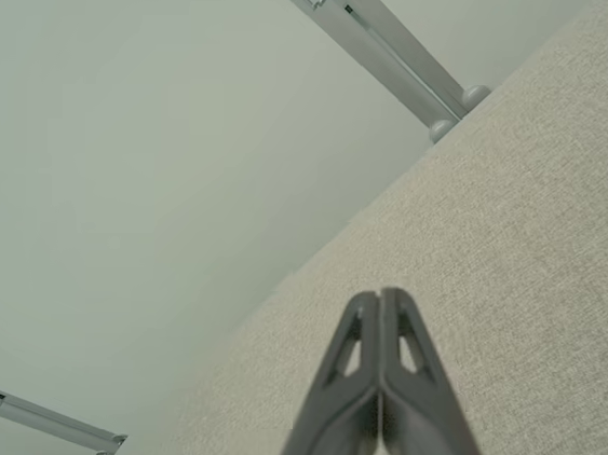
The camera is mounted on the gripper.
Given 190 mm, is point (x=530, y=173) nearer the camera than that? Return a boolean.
False
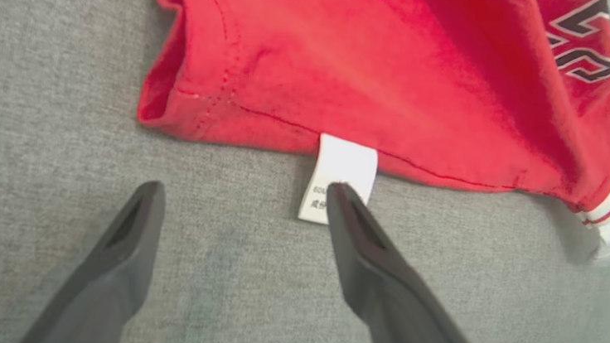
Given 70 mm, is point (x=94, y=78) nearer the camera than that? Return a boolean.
False
